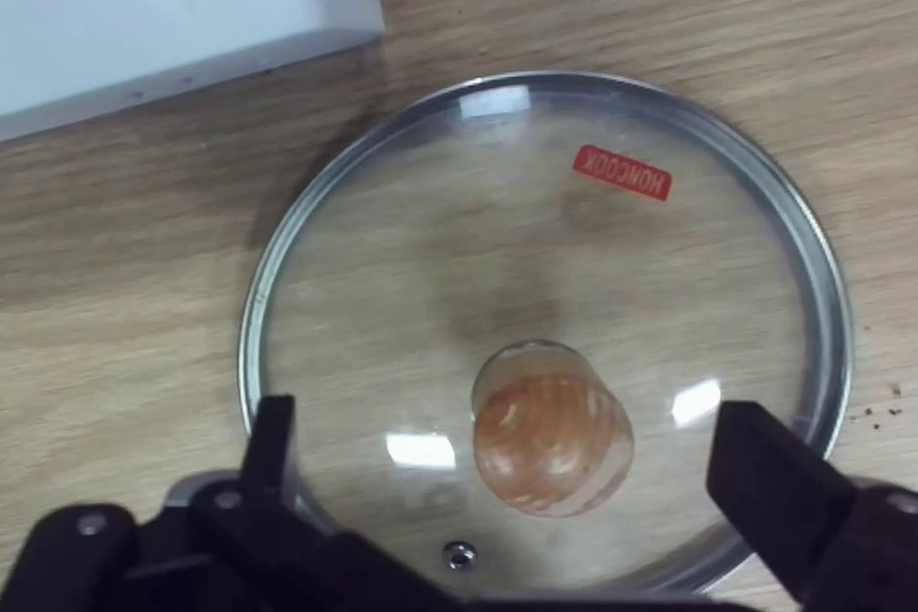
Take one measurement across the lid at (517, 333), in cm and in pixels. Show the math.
Physical size ≈ 17.4 cm
Edges: (243, 340), (850, 325)
Size in the image = √((850 - 243)² + (340 - 325)²) = 607 px
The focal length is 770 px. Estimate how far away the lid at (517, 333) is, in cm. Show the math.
Depth = focal length · physical size / size in the image = 770 · 17.4 / 607 = 22.1 cm
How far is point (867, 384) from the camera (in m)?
0.225
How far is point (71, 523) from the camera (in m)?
0.105
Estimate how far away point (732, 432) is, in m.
0.151
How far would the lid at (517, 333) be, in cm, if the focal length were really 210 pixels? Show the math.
Depth = focal length · physical size / size in the image = 210 · 17.4 / 607 = 6.0 cm
